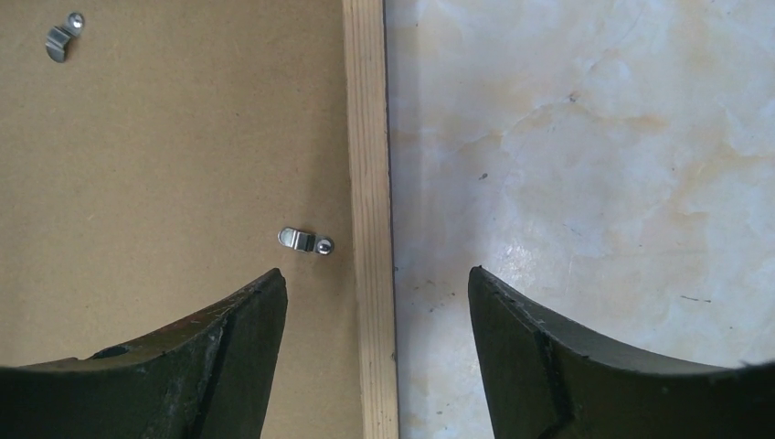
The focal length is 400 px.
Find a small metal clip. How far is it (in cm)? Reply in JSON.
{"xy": [311, 242], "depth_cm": 16.3}
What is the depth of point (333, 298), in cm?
16.6
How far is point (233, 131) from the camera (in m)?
0.16
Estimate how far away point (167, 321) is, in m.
0.17
